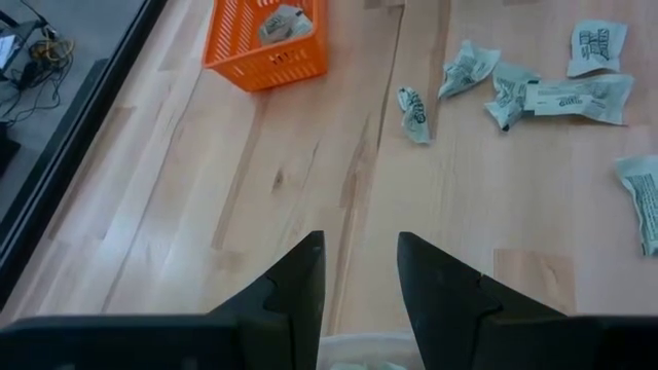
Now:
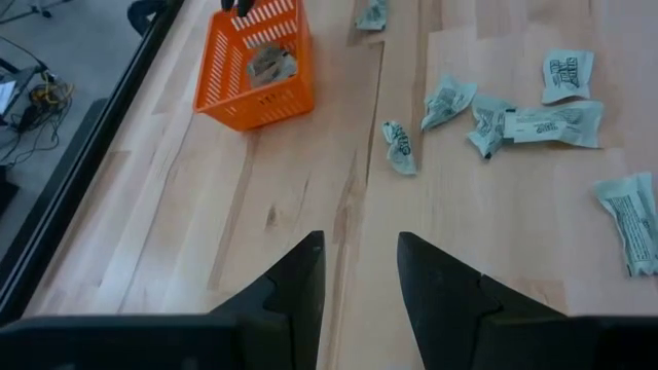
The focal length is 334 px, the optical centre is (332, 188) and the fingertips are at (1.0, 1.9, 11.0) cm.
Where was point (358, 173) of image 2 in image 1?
[369, 139]
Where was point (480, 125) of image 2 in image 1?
[500, 96]
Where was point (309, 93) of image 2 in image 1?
[323, 54]
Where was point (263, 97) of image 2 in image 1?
[275, 55]
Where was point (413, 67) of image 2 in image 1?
[434, 31]
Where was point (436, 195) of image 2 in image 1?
[449, 166]
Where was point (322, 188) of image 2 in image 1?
[331, 153]
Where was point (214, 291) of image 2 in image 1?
[218, 250]
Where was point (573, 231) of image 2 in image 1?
[588, 208]
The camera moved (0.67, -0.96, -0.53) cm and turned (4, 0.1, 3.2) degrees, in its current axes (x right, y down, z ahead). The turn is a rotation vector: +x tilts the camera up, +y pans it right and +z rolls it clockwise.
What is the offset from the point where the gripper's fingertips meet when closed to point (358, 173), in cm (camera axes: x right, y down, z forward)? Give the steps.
Match in image 1: (369, 139)
Lens distortion: small
Corrected for the turn = (369, 139) rotated by (-4, -0.1, -3.2) degrees = (366, 161)
Parallax in y = 161 - 173 = -12 px
Pixels from centre = 161 - 188 = -27 px
Depth = (focal length · move down - pixels from centre · move ahead) / parallax = (334 · (-0.96) - (-27) · (-0.53)) / (-12) = (-320.64 - 14.31) / (-12) = -334.95 / (-12) = 27.9 cm
Right of the camera = (x - centre x) · depth / focal length = (358 - 332) · 27.9 / 334 = 2.2 cm
Down from the camera = (y - centre y) · depth / focal length = (173 - 188) · 27.9 / 334 = -1.3 cm
Offset = (right, down, depth) - fingertips = (2.2, -1.3, 27.9) - (1.0, 1.9, 11.0) = (1.2, -3.2, 16.9) cm
If I closed now, would that point be between the fingertips? no
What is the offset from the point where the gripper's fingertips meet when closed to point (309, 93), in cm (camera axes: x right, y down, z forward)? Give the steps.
Match in image 1: (323, 54)
Lens distortion: small
Corrected for the turn = (323, 54) rotated by (-4, -0.1, -3.2) degrees = (316, 81)
Parallax in y = 81 - 93 = -12 px
Pixels from centre = 81 - 188 = -107 px
Depth = (focal length · move down - pixels from centre · move ahead) / parallax = (334 · (-0.96) - (-107) · (-0.53)) / (-12) = (-320.64 - 56.71) / (-12) = -377.35 / (-12) = 31.4 cm
Right of the camera = (x - centre x) · depth / focal length = (309 - 332) · 31.4 / 334 = -2.2 cm
Down from the camera = (y - centre y) · depth / focal length = (93 - 188) · 31.4 / 334 = -8.9 cm
Offset = (right, down, depth) - fingertips = (-2.2, -8.9, 31.4) - (1.0, 1.9, 11.0) = (-3.2, -10.8, 20.4) cm
If I closed now, would that point be between the fingertips? no
